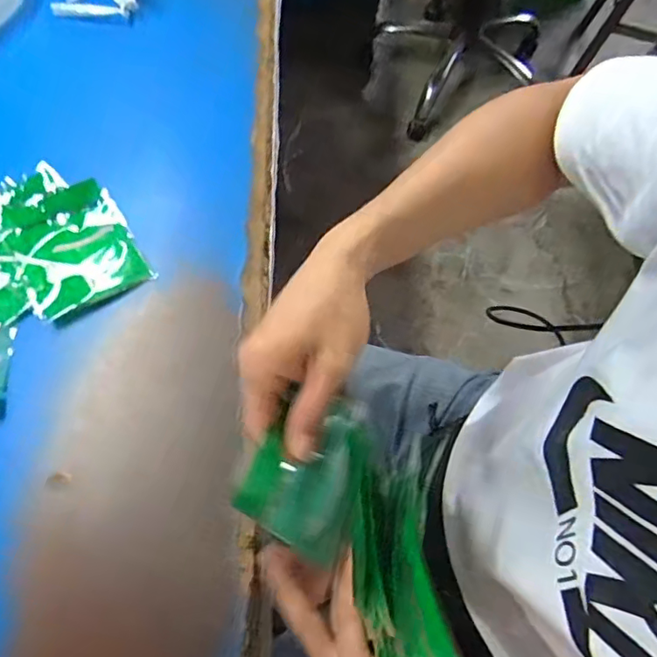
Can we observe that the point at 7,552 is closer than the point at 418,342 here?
Yes

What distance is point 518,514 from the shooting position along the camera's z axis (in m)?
0.394

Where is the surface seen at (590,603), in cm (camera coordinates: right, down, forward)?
(15.0, 15.7, 30.0)

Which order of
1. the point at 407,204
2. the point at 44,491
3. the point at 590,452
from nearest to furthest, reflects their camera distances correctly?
the point at 590,452 → the point at 407,204 → the point at 44,491

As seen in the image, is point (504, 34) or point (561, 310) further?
point (504, 34)

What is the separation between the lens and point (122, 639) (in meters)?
0.372

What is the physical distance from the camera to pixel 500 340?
1.324 m

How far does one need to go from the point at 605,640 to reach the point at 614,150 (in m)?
0.290

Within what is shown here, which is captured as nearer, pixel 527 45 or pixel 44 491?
pixel 44 491

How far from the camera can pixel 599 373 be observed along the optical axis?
355 mm

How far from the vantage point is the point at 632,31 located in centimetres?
152.0

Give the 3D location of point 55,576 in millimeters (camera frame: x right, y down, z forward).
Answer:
(-209, 190, 391)

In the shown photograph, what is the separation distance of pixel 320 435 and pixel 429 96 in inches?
57.22

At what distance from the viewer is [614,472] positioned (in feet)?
0.996

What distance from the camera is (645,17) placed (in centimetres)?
173.8

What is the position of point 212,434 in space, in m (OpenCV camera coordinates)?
(-0.097, 0.088, 0.435)

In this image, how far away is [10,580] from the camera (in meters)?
0.387

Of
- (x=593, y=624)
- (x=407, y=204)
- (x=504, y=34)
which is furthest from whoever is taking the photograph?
(x=504, y=34)

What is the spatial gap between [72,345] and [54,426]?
0.073 metres

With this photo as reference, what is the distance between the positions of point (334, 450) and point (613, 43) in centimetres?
161.5

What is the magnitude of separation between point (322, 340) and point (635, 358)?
183 millimetres

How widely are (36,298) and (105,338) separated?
7.9 centimetres

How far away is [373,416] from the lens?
2.047ft
